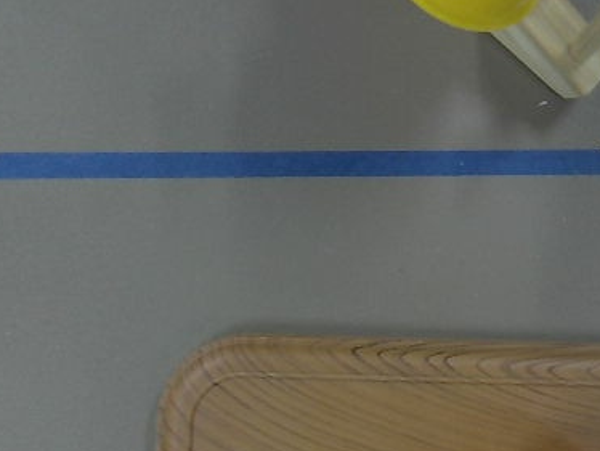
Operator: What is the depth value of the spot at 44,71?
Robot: 30.5 centimeters
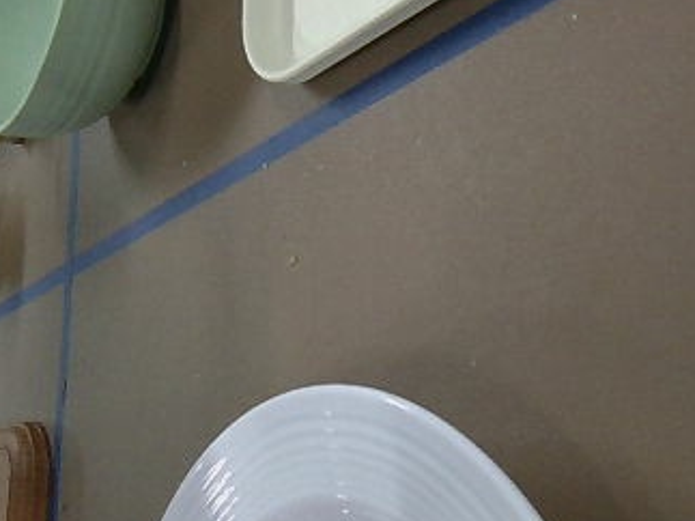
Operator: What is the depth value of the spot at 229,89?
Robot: 40.4 centimeters
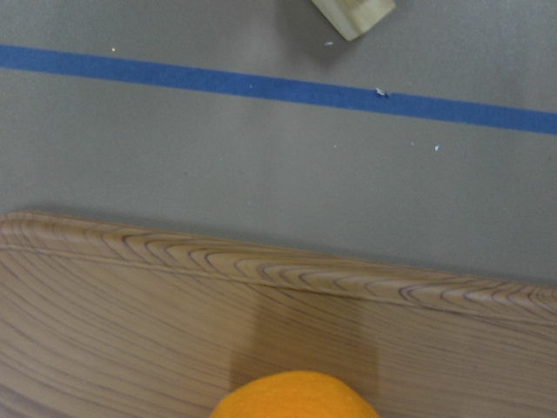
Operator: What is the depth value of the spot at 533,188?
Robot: 18.6 centimeters
